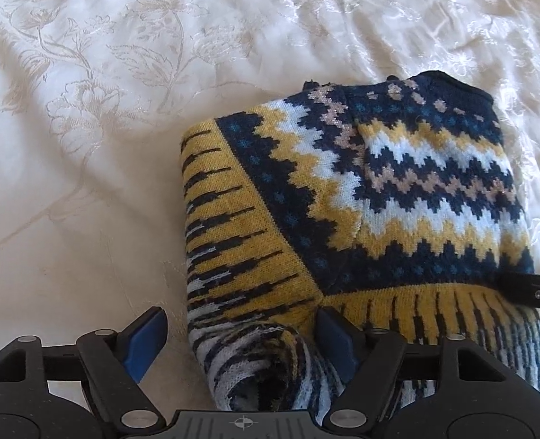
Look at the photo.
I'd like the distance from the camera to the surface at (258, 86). Estimated at 23 cm.
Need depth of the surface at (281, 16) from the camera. Looks like 28 cm.
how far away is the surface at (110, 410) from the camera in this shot About 6 cm from the camera.
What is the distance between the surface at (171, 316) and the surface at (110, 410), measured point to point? About 10 cm, straight-line.
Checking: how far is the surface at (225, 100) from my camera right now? Approximately 22 cm.
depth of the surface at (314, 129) It's 19 cm away.
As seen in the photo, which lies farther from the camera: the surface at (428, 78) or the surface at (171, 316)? The farther one is the surface at (428, 78).
